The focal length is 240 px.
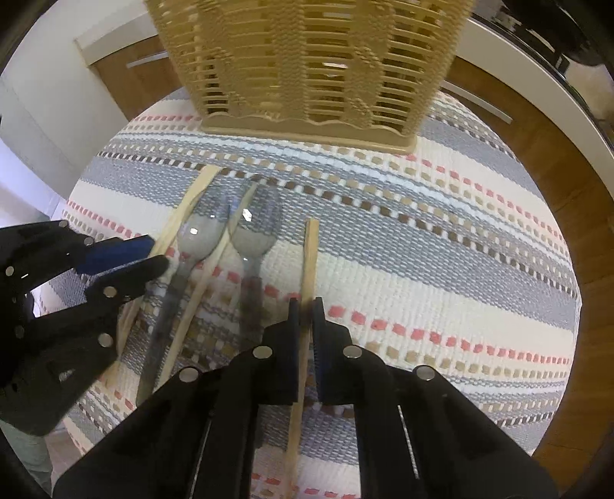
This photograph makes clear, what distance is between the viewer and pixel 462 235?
14.0cm

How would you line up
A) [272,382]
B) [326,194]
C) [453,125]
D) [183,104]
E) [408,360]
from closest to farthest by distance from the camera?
1. [272,382]
2. [408,360]
3. [326,194]
4. [453,125]
5. [183,104]

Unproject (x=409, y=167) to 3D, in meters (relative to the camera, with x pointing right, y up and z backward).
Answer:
(0.077, 0.061, -0.157)

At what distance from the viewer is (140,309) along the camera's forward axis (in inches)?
5.18

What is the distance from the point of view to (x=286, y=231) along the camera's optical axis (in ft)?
0.477

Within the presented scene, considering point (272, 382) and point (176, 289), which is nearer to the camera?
point (272, 382)

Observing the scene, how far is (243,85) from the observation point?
0.125 metres

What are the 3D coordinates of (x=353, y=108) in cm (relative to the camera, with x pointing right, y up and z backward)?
(3.1, 9.1, -13.1)

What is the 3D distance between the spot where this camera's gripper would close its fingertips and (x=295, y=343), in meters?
0.049

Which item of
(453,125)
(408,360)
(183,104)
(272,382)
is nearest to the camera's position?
(272,382)

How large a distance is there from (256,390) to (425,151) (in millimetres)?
194

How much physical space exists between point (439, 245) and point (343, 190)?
7.5cm

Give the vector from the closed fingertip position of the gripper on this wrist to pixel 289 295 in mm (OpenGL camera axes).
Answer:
(-10, 10, -4)

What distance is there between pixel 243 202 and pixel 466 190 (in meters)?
0.169

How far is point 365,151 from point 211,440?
0.185m

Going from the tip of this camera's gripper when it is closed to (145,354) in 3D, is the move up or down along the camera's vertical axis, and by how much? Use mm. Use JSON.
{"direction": "down", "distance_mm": 35}

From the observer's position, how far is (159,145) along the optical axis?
0.178 metres

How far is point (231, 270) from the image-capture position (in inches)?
5.46

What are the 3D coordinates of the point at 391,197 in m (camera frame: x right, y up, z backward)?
(0.057, 0.035, -0.149)

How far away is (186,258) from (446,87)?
1.024 ft

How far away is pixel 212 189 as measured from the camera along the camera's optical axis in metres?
0.157

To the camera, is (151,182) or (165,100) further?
(165,100)

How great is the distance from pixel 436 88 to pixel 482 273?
12.7cm

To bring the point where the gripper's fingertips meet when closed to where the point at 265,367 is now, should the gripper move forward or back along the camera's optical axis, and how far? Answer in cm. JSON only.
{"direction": "back", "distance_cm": 6.0}

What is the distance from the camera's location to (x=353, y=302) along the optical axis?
0.131 meters

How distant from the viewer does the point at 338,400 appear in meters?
0.062

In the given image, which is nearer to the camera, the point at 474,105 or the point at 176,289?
the point at 176,289
